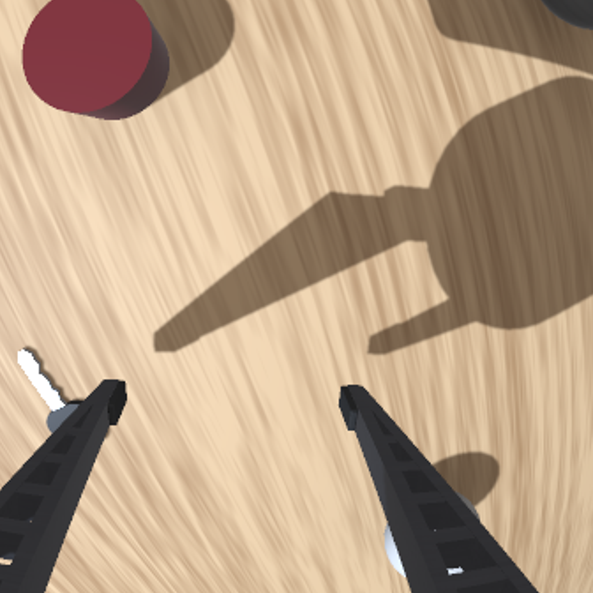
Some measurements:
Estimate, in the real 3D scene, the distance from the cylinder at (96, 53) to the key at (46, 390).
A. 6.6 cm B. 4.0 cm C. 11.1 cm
C
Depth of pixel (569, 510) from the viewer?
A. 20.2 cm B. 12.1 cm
A
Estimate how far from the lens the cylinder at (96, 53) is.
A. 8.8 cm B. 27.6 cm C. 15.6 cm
A
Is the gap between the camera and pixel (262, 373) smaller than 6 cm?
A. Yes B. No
B
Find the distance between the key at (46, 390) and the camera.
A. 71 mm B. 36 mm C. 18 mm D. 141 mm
D
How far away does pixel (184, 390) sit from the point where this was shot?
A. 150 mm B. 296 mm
A
